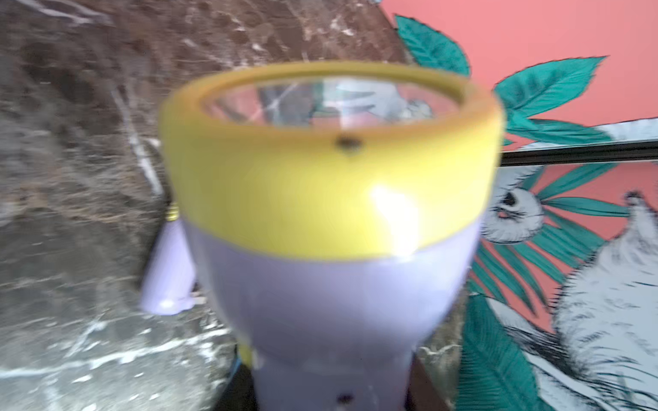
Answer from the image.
**Question:** Quick one: depth of the spot at (40,348)?
a) 12 centimeters
b) 7 centimeters
c) 4 centimeters
d) 20 centimeters
**Answer:** d)

**Question:** Quick one: depth of the spot at (5,318)?
a) 11 centimeters
b) 19 centimeters
**Answer:** b)

**Question:** Quick one: depth of the spot at (142,235)?
a) 11 centimeters
b) 24 centimeters
**Answer:** b)

**Question:** Quick one: depth of the spot at (209,387)?
a) 29 centimeters
b) 46 centimeters
c) 74 centimeters
d) 18 centimeters
**Answer:** a)

**Question:** Quick one: depth of the spot at (53,396)?
a) 21 centimeters
b) 88 centimeters
c) 180 centimeters
d) 43 centimeters
**Answer:** a)

